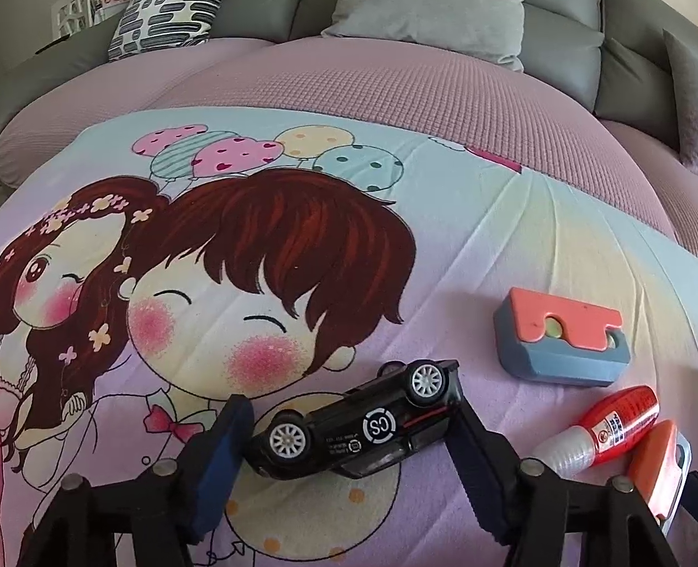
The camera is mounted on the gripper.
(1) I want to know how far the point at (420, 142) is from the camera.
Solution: Approximately 0.251m
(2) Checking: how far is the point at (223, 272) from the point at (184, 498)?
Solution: Approximately 0.106m
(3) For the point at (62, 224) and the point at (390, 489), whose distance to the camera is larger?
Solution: The point at (62, 224)
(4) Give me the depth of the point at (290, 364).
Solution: Approximately 0.127m
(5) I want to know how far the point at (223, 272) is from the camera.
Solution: Approximately 0.150m
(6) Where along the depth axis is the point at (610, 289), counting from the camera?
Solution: Approximately 0.163m
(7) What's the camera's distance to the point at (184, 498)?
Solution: Approximately 0.061m
